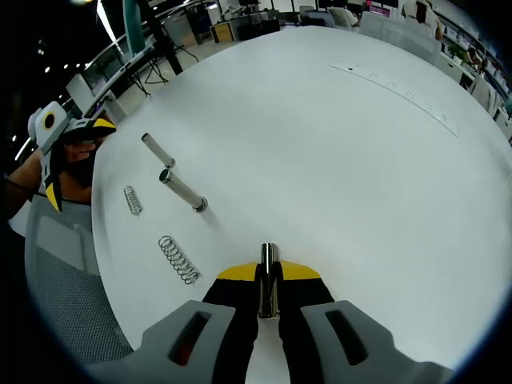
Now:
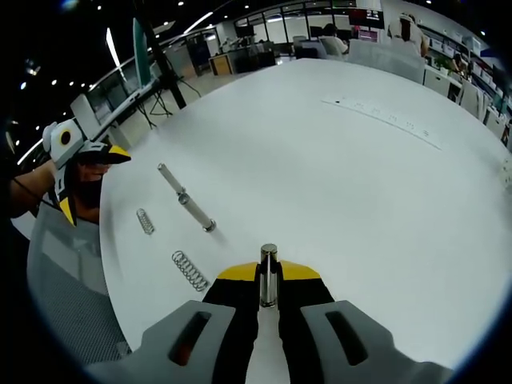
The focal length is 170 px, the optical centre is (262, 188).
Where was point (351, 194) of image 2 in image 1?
[368, 173]
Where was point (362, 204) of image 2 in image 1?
[379, 187]
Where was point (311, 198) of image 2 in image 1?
[321, 175]
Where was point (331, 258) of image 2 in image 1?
[342, 251]
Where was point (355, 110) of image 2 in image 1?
[369, 80]
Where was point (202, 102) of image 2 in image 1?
[200, 67]
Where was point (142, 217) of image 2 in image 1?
[130, 195]
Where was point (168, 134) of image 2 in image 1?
[161, 101]
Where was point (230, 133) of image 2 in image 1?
[228, 96]
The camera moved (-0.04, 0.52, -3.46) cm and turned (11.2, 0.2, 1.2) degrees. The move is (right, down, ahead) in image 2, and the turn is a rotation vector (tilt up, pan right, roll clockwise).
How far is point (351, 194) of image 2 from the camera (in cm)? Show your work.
In image 1: (368, 173)
Lens distortion: too large to triangulate
Estimated depth ≈ 18.0 cm
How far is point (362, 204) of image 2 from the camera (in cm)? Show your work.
In image 1: (379, 187)
Lens distortion: too large to triangulate
Estimated depth ≈ 16.8 cm
